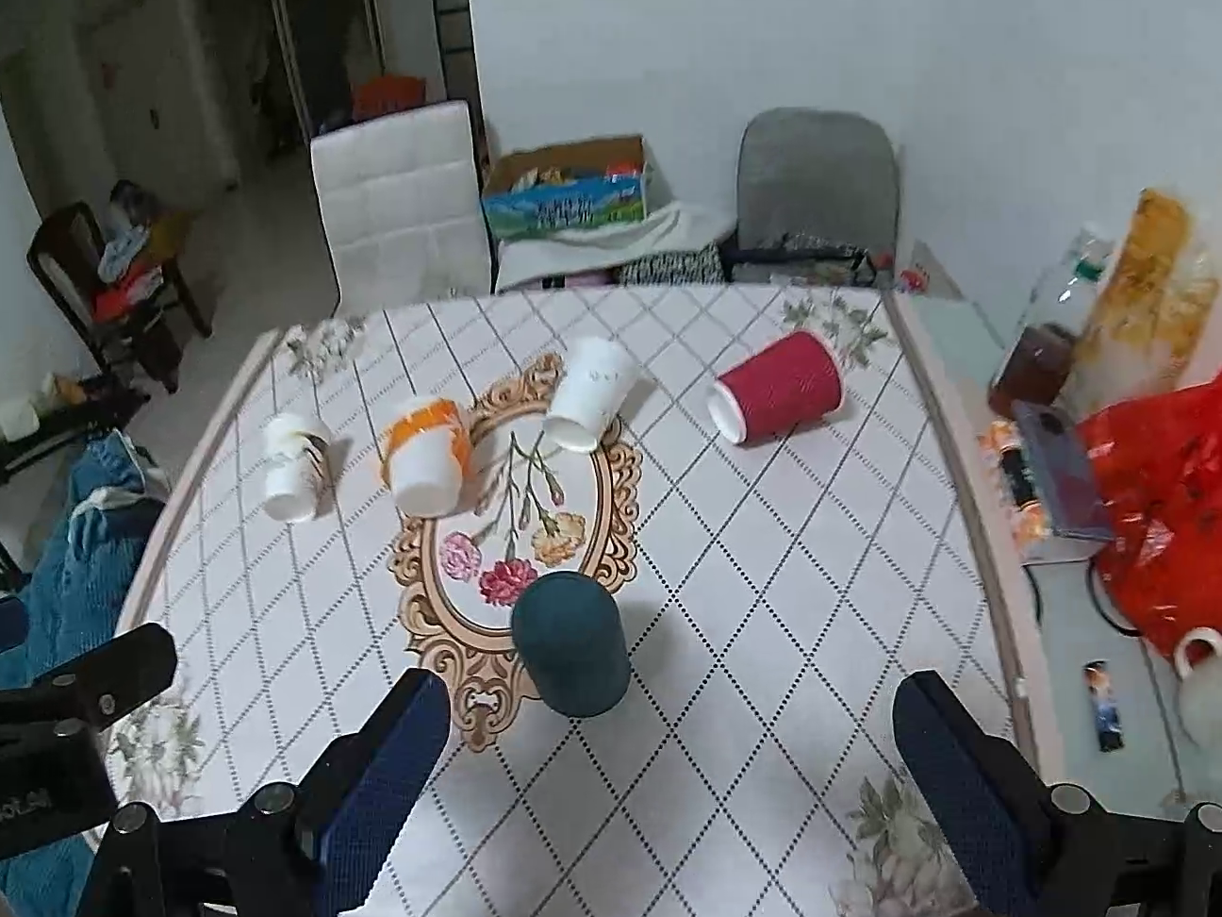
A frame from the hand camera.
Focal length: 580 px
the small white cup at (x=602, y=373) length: 11.7 cm.
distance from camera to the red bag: 39.1 cm.
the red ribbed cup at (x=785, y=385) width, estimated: 7.9 cm.
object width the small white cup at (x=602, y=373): 6.6 cm.
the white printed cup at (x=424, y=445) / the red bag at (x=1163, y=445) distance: 69.6 cm.
